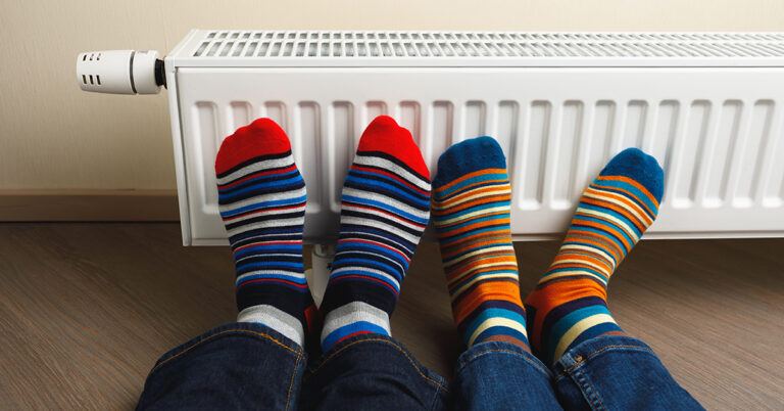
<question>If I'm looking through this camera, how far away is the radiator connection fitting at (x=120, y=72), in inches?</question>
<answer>~35.0 in.</answer>
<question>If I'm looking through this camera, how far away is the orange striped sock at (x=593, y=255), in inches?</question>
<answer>~39.4 in.</answer>
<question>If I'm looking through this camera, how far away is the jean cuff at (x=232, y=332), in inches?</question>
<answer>~31.9 in.</answer>
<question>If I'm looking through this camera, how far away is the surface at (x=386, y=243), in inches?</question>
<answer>~38.4 in.</answer>
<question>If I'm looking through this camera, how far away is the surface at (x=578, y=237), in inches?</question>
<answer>~39.0 in.</answer>
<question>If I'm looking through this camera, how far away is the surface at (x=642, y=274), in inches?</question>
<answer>~45.1 in.</answer>
